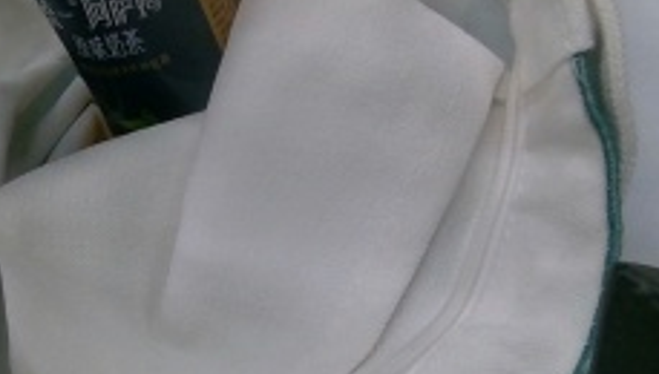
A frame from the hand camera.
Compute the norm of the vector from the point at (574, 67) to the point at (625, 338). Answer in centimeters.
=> Roughly 7.9cm in a straight line.
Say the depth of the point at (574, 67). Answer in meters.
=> 0.152m from the camera.
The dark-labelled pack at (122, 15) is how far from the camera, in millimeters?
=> Depth: 154mm.
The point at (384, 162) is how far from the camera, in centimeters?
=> The point at (384, 162) sits about 15.7cm away.
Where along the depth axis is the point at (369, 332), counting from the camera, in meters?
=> Roughly 0.142m.
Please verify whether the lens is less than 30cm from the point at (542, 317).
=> Yes.
